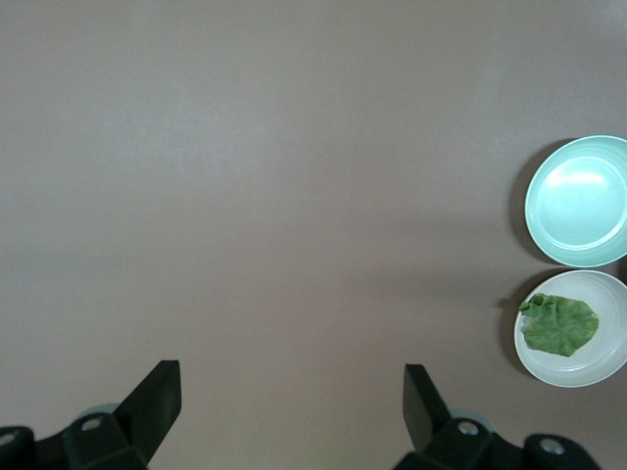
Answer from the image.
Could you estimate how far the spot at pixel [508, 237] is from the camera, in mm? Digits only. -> 600
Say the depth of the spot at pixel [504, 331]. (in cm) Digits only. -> 62.7
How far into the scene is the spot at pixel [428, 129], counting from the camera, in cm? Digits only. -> 57.5
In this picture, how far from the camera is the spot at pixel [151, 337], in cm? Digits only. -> 64.2
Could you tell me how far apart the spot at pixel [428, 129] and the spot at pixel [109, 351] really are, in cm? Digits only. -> 64.2
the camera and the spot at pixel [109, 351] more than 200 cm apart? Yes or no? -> No
